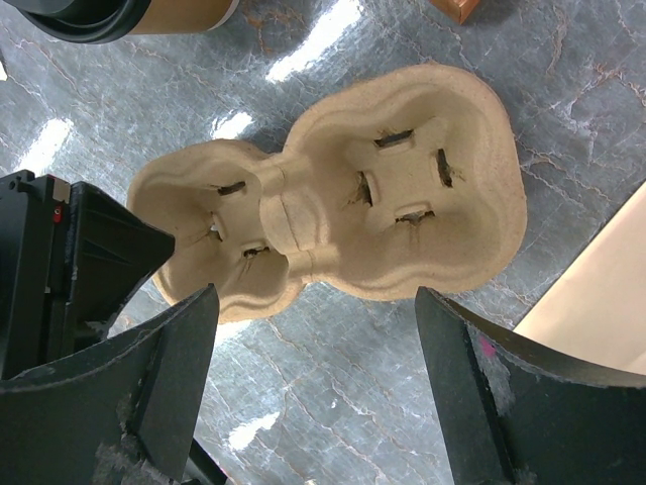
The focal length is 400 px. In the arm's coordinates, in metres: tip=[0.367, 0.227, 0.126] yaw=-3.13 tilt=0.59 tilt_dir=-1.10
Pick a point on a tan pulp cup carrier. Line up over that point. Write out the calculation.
Tan pulp cup carrier: at (391, 194)
Where the gripper would land: (357, 234)
Gap right in the picture ≈ 0.016 m
Gap up in the picture ≈ 0.020 m
Picture right, in the arm's axes = (cos(yaw), sin(yaw)) = (cos(-3.13), sin(-3.13)) = (-1.000, -0.012)
Picture up, in the arm's axes = (-sin(yaw), cos(yaw)) = (0.012, -1.000)
Move = gap right · picture right + gap up · picture up = 0.016 · (-1.000, -0.012) + 0.020 · (0.012, -1.000) = (-0.016, -0.020) m
Goal = tip + move = (0.367, 0.227) + (-0.016, -0.020) = (0.351, 0.207) m
Distance to move = √((-0.016)² + (-0.020)²) = 0.026 m
Already lined up (within 0.02 m)? 0.026 ≥ 0.02, so no
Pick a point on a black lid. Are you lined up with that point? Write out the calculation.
Black lid: at (75, 20)
Where the gripper would land: (357, 234)
Gap right in the picture ≈ -0.104 m
Gap up in the picture ≈ 0.101 m
Picture right, in the arm's axes = (cos(yaw), sin(yaw)) = (cos(-3.13), sin(-3.13)) = (-1.000, -0.012)
Picture up, in the arm's axes = (-sin(yaw), cos(yaw)) = (0.012, -1.000)
Move = gap right · picture right + gap up · picture up = -0.104 · (-1.000, -0.012) + 0.101 · (0.012, -1.000) = (0.105, -0.100) m
Goal = tip + move = (0.367, 0.227) + (0.105, -0.100) = (0.472, 0.127) m
Distance to move = √(0.105² + (-0.100)²) = 0.145 m
Lined up (within 0.02 m)? 0.145 ≥ 0.02, so no
